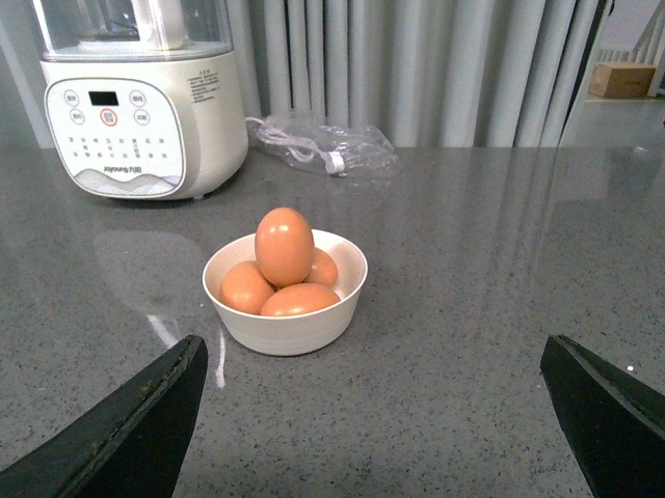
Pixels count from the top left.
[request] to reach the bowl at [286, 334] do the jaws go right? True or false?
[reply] false
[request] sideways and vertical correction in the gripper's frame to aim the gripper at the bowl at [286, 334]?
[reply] 1.5 inches to the left, 4.2 inches down
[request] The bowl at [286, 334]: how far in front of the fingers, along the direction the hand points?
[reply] 4.9 inches
